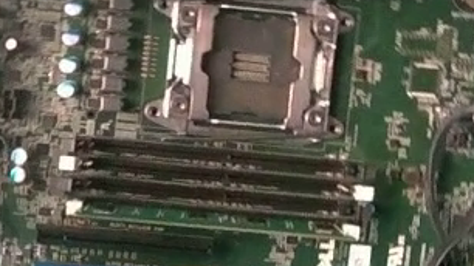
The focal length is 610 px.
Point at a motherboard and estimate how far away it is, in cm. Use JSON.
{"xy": [216, 70], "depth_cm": 31.4}
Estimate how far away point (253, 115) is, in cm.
31.6
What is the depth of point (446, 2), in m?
0.320
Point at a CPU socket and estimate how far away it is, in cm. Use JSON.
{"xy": [250, 67], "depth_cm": 31.5}
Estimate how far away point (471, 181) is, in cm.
32.2
